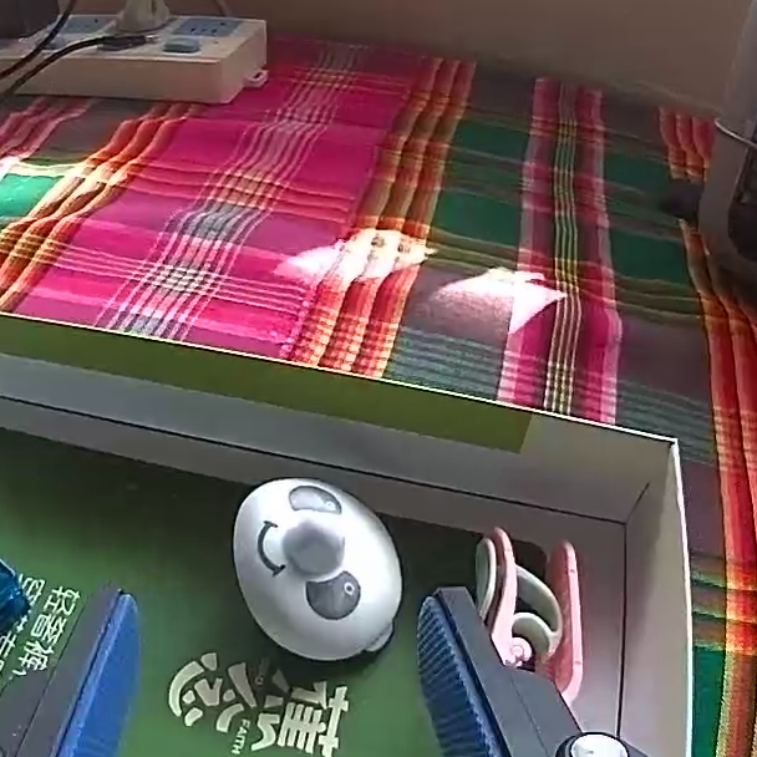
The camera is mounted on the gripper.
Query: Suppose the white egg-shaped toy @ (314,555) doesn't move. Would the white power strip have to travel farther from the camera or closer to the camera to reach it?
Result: closer
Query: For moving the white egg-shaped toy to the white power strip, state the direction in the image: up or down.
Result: up
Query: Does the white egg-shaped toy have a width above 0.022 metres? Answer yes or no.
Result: yes
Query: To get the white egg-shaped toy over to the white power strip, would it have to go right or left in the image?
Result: left
